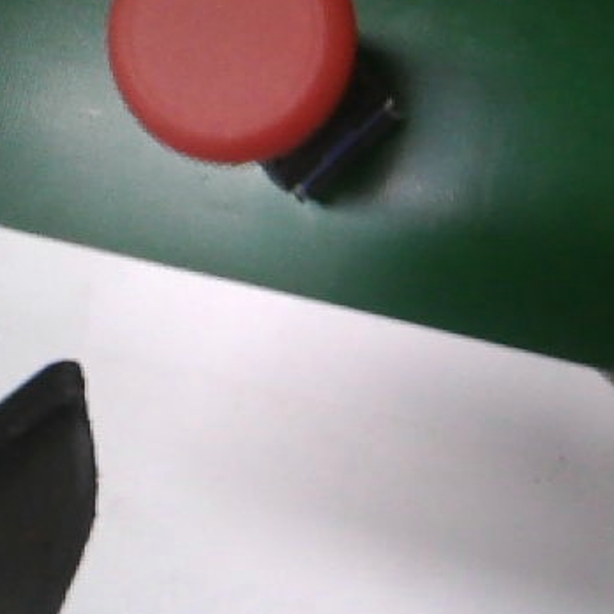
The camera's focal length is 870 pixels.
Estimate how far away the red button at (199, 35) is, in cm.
11.7
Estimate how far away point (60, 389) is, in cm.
10.3
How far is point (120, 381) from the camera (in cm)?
27.7
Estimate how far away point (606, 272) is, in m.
0.197
